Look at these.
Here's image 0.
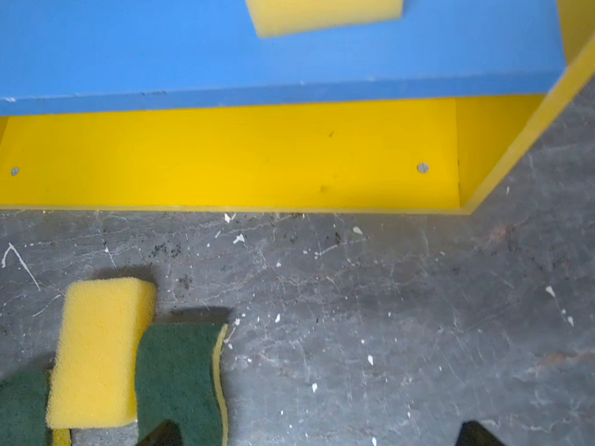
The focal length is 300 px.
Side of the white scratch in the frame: left.
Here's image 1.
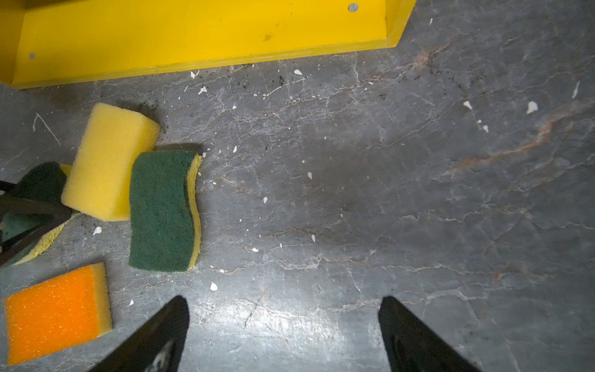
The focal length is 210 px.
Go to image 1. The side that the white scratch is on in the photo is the right.
